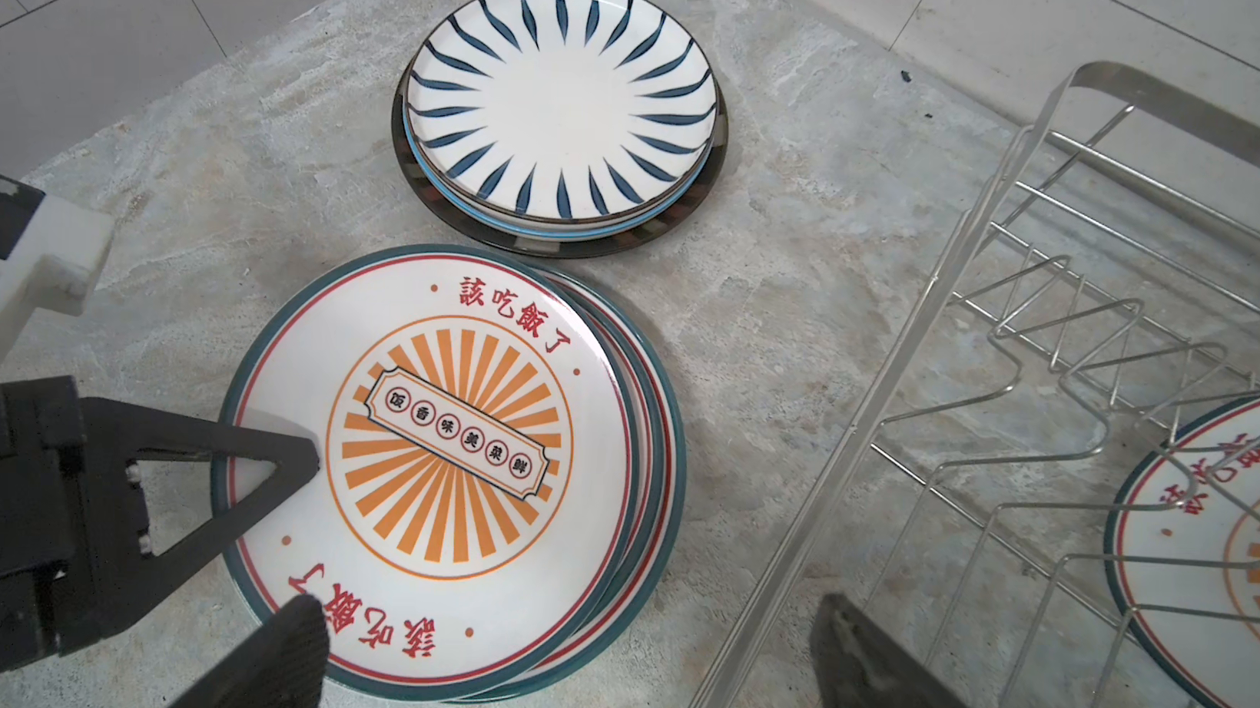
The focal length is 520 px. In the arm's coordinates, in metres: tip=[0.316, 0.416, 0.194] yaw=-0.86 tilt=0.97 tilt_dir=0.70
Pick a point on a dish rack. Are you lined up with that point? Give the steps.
Dish rack: at (1132, 379)
Going straight down, the gripper lands at: (546, 631)
Gap right in the picture ≈ 0.346 m
Gap up in the picture ≈ 0.119 m
Picture right, in the arm's axes = (cos(yaw), sin(yaw)) = (cos(-0.86), sin(-0.86)) = (0.652, -0.758)
Picture up, in the arm's axes = (-sin(yaw), cos(yaw)) = (0.758, 0.652)
Move = gap right · picture right + gap up · picture up = 0.346 · (0.652, -0.758) + 0.119 · (0.758, 0.652) = (0.316, -0.185) m
New position = tip + move = (0.316, 0.416) + (0.316, -0.185) = (0.632, 0.231) m
Distance to move = √(0.316² + (-0.185)²) = 0.366 m
Lined up (within 0.02 m)? 0.366 ≥ 0.02, so no
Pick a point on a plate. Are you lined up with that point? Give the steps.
Plate: at (445, 379)
Going straight down, the gripper lands at: (546, 631)
Gap right in the picture ≈ -0.048 m
Gap up in the picture ≈ 0.099 m
Picture right, in the arm's axes = (cos(yaw), sin(yaw)) = (cos(-0.86), sin(-0.86)) = (0.652, -0.758)
Picture up, in the arm's axes = (-sin(yaw), cos(yaw)) = (0.758, 0.652)
Move = gap right · picture right + gap up · picture up = -0.048 · (0.652, -0.758) + 0.099 · (0.758, 0.652) = (0.044, 0.101) m
New position = tip + move = (0.316, 0.416) + (0.044, 0.101) = (0.360, 0.517) m
Distance to move = √(0.044² + 0.101²) = 0.110 m
Lined up (within 0.02 m)? 0.110 ≥ 0.02, so no
